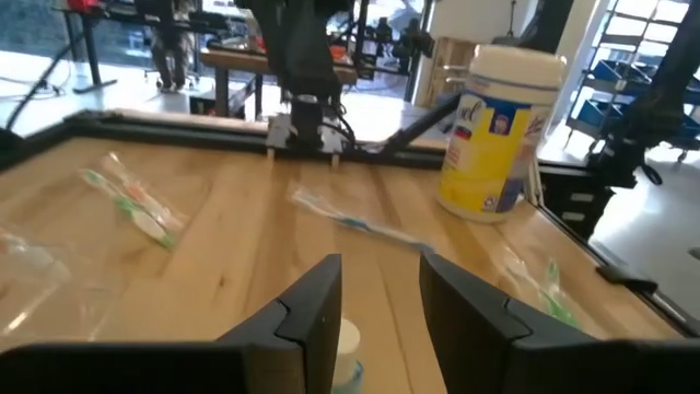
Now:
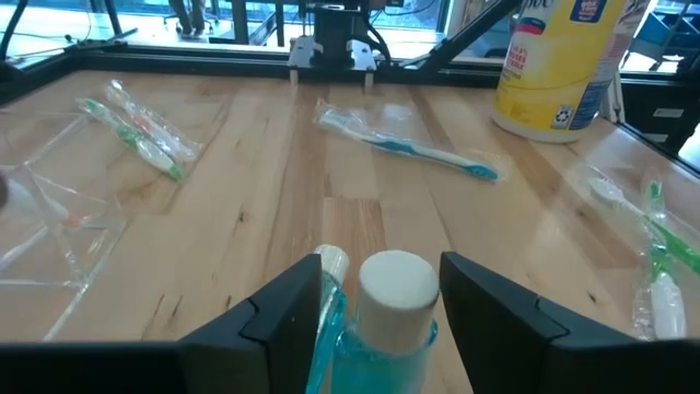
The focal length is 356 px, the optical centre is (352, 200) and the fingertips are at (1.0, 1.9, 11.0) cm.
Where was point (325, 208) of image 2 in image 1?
[292, 276]
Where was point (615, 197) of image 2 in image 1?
[522, 273]
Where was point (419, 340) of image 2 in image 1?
[347, 376]
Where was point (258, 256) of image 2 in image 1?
[235, 316]
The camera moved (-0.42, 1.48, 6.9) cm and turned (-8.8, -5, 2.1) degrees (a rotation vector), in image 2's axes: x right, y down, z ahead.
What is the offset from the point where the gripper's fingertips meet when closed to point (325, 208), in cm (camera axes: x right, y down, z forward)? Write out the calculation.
Same point in image 1: (292, 276)
Lens distortion: small, but the shift is too small to rely on once the turn is undone
Estimated depth ≈ 26.8 cm
Right of the camera = (x − centre x) × depth ÷ focal length = (325 − 352) × 26.8 ÷ 356 = -2.0 cm
Down from the camera = (y − centre y) × depth ÷ focal length = (208 − 200) × 26.8 ÷ 356 = 0.6 cm
Offset = (right, down, depth) − fingertips = (-2.0, 0.6, 26.8) − (1.0, 1.9, 11.0) = (-3.0, -1.3, 15.8) cm
Between the fingers? no
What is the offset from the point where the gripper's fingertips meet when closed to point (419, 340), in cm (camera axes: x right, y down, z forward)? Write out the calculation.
Same point in image 1: (347, 376)
Lens distortion: small
Corrected for the turn = (347, 376) rotated by (8.8, 5, -2.1) degrees = (383, 312)
Disparity in x = 383 − 419 = -36 px
Pixels from centre = 383 − 352 = 31 px
Depth = (focal length × move right − pixels from centre × move ahead) ÷ disparity = (356 × (-0.42) − 31 × 6.9) ÷ (-36) = (-149.52 − 213.9) ÷ (-36) = -363.42 ÷ (-36) = 10.1 cm
Right of the camera = (x − centre x) × depth ÷ focal length = (419 − 352) × 10.1 ÷ 356 = 1.9 cm
Down from the camera = (y − centre y) × depth ÷ focal length = (340 − 200) × 10.1 ÷ 356 = 4.0 cm
Offset = (right, down, depth) − fingertips = (1.9, 4.0, 10.1) − (1.0, 1.9, 11.0) = (0.9, 2.1, -0.9) cm
Between the fingers? maybe
